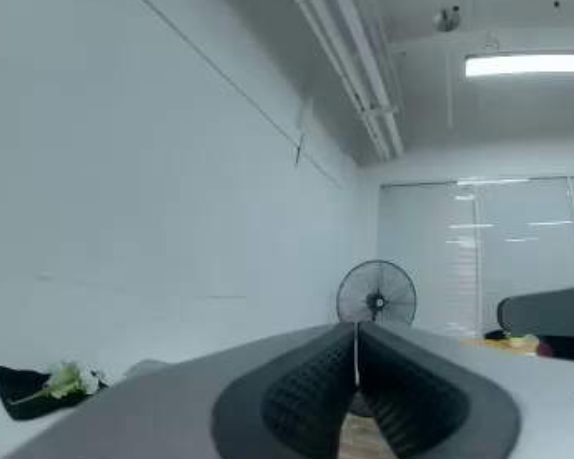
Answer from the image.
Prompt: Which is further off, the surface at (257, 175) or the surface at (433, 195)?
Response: surface at (433, 195)

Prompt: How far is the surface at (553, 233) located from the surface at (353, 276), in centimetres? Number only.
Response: 211

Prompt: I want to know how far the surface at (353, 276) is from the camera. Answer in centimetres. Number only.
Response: 234

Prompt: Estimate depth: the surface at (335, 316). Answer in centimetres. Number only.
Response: 237

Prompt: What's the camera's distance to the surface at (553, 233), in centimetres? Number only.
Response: 161

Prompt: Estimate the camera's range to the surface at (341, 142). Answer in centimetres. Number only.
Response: 253

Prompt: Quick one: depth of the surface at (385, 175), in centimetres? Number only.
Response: 274

